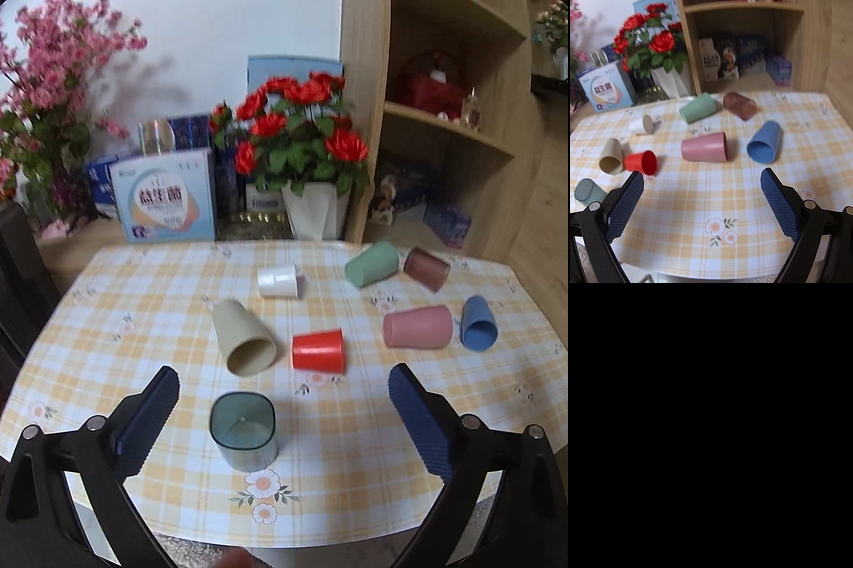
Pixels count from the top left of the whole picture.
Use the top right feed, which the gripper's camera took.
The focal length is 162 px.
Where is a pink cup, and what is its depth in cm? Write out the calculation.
Position in the image: (704, 146)
Opposite edges: (703, 135), (705, 161)
Size in the image = √((705 - 703)² + (161 - 135)²) = 26 px
Physical size ≈ 6.2 cm
Distance from the camera = focal length × physical size / size in the image = 162 × 6.2 / 26 = 38.6 cm
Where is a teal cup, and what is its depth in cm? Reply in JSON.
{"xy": [588, 193], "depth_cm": 26.7}
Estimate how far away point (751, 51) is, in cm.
72.2
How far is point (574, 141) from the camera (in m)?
0.58
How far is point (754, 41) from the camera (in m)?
0.69
